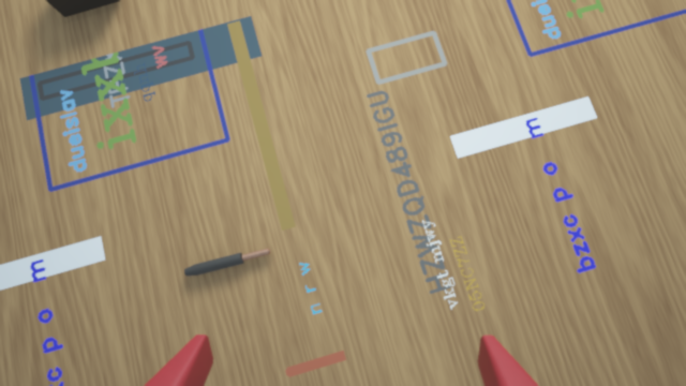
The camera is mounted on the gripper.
To center pixel (497, 40) on the tool axis, the gripper moves 10 cm to the right and 8 cm up.
Looking down the gripper's axis, the fingertips are behind the plug by 10 cm.
With respect to the fingers, the plug is located on the left.
Projected onto the approach axis, the distance from the fingertips to pixel (206, 231) comes to 12 cm.
Moving straight along its axis, the tool tip reaches the level of pixel (336, 314) after 9 cm.
The sideways correction needed to align the end effector with pixel (206, 231) is 9 cm to the left.
